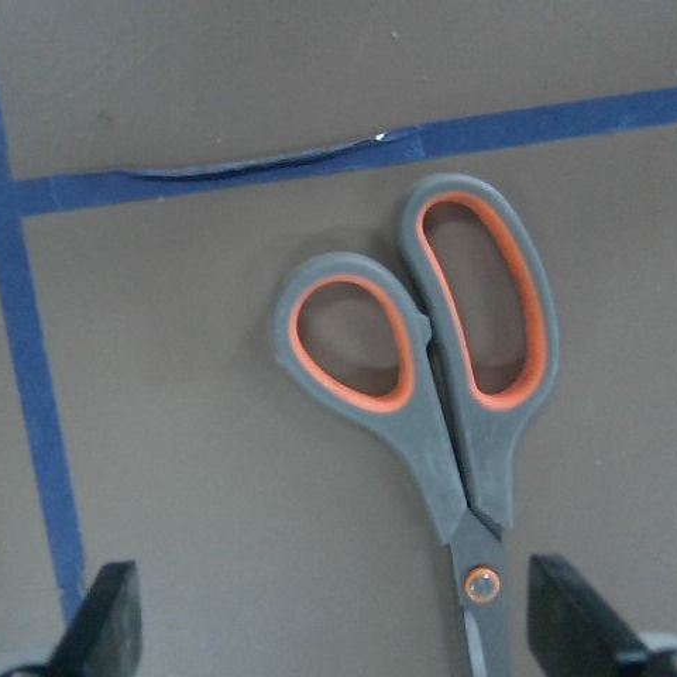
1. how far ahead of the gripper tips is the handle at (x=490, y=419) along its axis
Close to 3.3 centimeters.
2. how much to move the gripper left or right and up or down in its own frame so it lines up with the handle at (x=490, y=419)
In the gripper's own frame, pointing the fingers straight at the handle at (x=490, y=419) calls for a shift of 4.8 centimeters to the right and 3.2 centimeters up.
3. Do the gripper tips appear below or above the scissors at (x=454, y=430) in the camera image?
The gripper tips appear below the scissors at (x=454, y=430) in the camera image.
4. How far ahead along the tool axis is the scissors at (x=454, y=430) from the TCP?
3.4 centimeters ahead.
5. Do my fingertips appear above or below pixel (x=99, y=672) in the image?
The fingertips appear above pixel (x=99, y=672) in the image.
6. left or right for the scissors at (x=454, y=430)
Hmm, right.
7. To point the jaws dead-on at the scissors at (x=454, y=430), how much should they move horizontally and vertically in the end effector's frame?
Move 3.8 centimeters to the right and 2.8 centimeters up.
